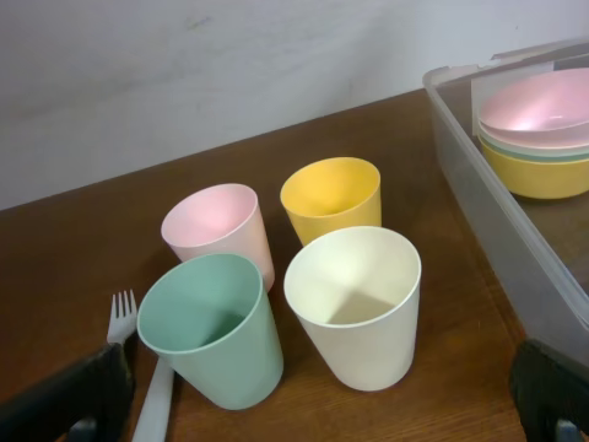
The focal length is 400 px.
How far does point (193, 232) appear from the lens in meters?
0.337

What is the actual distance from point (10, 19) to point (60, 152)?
0.569ft

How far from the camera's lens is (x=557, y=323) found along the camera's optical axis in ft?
0.615

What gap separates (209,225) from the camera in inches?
13.59

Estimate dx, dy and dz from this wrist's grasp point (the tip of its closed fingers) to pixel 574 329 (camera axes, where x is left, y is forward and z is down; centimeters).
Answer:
(-11.7, 7.1, 1.4)

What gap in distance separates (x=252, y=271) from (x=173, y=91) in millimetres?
400

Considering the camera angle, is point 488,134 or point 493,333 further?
point 488,134

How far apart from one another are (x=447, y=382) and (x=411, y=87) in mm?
478

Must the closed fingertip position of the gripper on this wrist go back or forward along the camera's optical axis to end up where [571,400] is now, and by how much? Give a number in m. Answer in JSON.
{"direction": "back", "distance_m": 0.025}

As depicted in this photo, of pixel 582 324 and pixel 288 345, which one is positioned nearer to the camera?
pixel 582 324

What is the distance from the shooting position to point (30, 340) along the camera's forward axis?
1.258 ft

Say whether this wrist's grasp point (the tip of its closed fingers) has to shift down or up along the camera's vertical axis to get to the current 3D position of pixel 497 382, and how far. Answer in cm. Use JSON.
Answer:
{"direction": "down", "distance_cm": 6.4}

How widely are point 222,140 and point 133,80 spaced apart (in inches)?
5.59

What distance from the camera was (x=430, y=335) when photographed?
0.886 feet

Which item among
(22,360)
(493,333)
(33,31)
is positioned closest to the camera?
(493,333)

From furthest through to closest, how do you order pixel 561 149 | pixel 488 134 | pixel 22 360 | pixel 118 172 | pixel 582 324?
pixel 118 172, pixel 22 360, pixel 488 134, pixel 561 149, pixel 582 324

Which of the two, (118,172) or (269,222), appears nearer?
(269,222)

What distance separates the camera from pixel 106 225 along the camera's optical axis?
520 mm

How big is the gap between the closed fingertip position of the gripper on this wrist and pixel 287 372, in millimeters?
199

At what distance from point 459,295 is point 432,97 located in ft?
0.587

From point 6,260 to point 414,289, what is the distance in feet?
1.710

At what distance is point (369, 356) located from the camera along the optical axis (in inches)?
8.47

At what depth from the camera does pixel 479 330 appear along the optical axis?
0.262m

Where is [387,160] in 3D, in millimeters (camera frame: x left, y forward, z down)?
(-110, 467, -72)

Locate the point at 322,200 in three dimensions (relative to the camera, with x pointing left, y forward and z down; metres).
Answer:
(-0.024, 0.337, -0.017)

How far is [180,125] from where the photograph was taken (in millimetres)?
596

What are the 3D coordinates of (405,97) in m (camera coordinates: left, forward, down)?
(-0.169, 0.592, -0.187)
